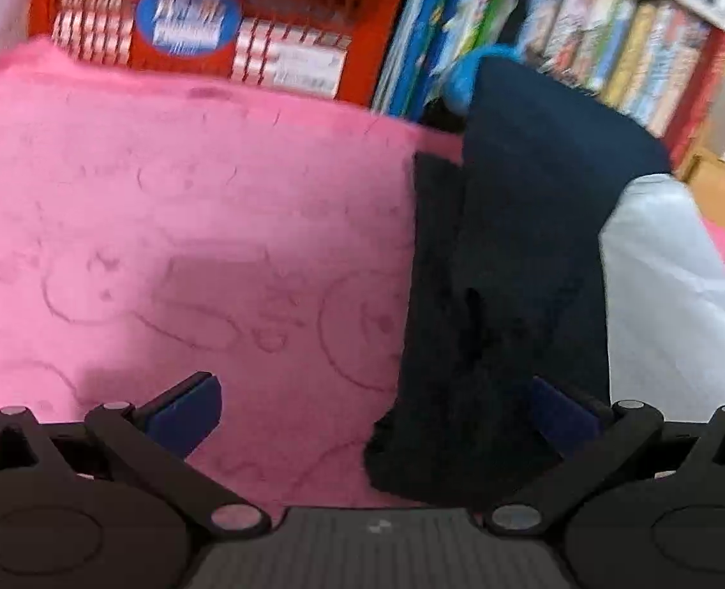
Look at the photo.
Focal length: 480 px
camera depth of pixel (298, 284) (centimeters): 21.9
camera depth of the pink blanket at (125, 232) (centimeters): 21.2
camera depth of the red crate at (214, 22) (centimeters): 35.2
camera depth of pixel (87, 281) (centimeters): 18.4
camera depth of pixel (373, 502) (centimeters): 14.9
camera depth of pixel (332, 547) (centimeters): 5.6
